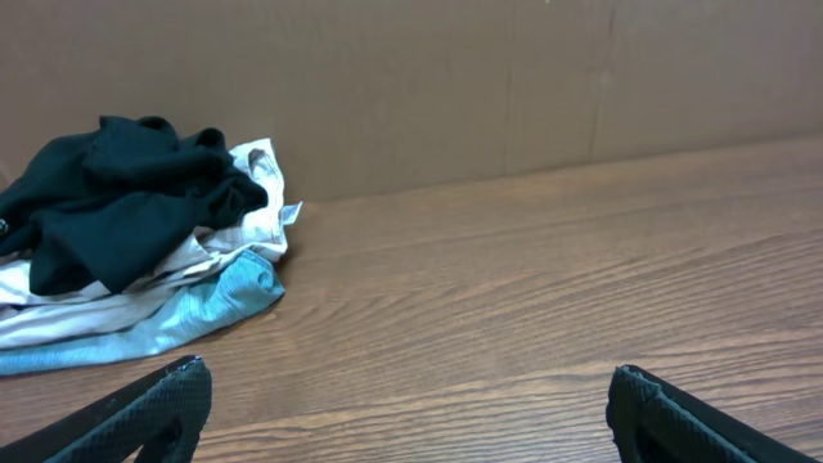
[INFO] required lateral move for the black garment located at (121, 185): left
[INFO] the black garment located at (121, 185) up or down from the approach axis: down
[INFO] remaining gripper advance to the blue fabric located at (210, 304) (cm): 22.7
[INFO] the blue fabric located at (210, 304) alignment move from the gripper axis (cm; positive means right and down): -17.6, 14.3
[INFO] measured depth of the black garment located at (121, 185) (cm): 34.8
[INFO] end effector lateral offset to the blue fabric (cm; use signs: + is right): -17.6
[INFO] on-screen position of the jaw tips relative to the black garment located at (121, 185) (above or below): below
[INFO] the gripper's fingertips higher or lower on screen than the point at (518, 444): higher
